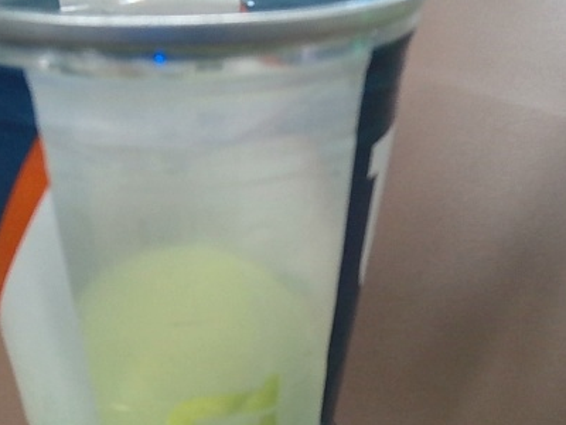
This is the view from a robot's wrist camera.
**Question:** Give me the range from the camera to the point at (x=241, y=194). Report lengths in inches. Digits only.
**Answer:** 3.0

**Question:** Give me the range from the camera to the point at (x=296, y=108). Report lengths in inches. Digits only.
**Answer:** 2.9

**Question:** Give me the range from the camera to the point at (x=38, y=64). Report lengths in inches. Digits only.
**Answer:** 2.6

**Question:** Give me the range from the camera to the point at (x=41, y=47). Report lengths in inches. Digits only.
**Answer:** 2.6

